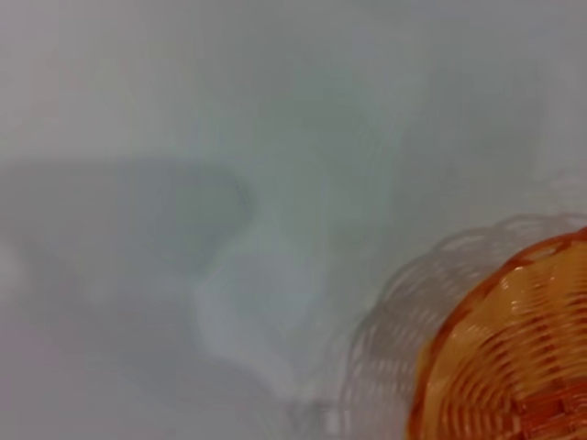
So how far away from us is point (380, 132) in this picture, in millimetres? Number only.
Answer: 255
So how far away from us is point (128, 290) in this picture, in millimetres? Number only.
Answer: 226
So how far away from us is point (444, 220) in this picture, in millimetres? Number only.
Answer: 253
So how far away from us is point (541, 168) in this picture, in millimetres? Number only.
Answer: 266
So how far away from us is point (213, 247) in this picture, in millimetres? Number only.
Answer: 233
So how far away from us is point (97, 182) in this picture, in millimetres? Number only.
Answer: 230
